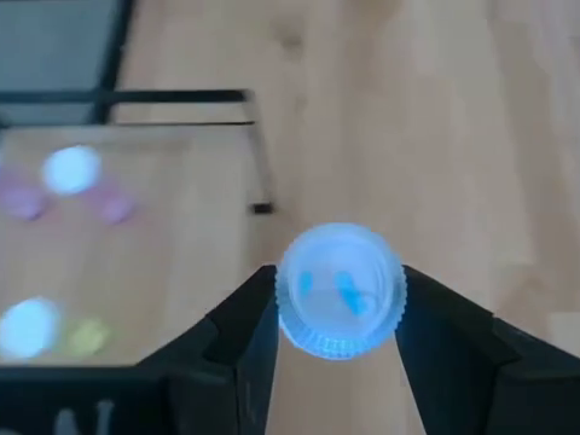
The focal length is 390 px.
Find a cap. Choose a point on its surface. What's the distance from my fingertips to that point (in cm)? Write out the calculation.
Where the fingertips would meet: at (329, 280), depth ≈ 10.9 cm
Cap: at (338, 261), depth ≈ 9.1 cm
Ahead = object depth - fingertip depth = 9.1 - 10.9 = -1.8 cm
Right of the fingertips ≈ 0.1 cm
Down from the fingertips ≈ -0.7 cm
Total distance = √(ahead² + right² + down²) = √((-1.8)² + 0.1² + (-0.7)²) = 1.9 cm
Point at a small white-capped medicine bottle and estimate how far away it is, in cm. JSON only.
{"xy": [338, 291], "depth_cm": 8.9}
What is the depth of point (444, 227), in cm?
40.9
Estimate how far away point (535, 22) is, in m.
0.50
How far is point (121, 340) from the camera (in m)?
0.24
